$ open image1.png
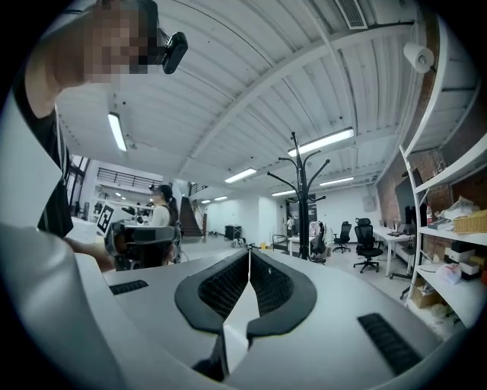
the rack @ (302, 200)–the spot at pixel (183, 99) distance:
6.8 ft
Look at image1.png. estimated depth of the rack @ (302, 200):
1.9 ft
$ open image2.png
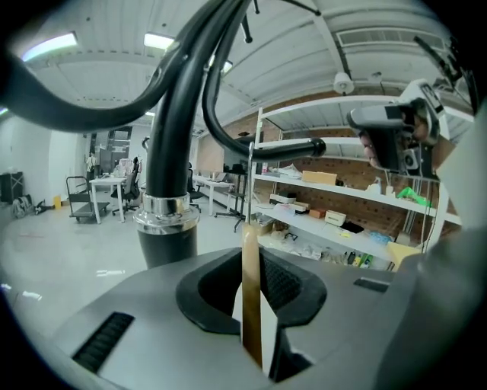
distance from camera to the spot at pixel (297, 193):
5.7 ft
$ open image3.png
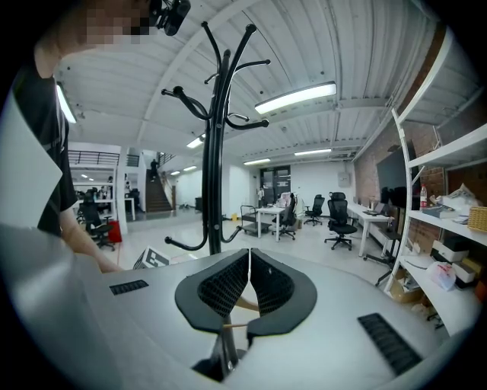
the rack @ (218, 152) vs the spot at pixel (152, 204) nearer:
the rack @ (218, 152)
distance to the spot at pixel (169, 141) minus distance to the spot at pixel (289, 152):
-2.8 ft
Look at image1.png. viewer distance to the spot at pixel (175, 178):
12.2 ft
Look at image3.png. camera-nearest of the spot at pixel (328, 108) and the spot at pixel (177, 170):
the spot at pixel (328, 108)
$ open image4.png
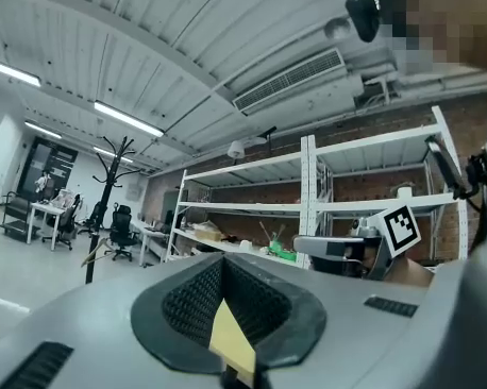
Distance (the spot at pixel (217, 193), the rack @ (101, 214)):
6.7 ft
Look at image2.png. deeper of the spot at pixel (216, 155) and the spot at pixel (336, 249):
the spot at pixel (216, 155)
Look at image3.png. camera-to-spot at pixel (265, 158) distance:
14.4 ft
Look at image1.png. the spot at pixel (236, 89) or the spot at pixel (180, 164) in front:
the spot at pixel (236, 89)
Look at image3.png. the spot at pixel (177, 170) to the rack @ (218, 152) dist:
18.4 ft
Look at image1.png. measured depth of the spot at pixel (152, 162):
10.2 ft
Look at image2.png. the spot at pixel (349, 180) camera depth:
3.8 ft
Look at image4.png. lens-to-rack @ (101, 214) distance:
2.8 ft
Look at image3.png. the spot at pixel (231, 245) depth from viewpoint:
8.3 ft
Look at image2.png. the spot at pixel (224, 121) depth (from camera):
10.5 ft
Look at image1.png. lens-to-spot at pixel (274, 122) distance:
6.0 ft
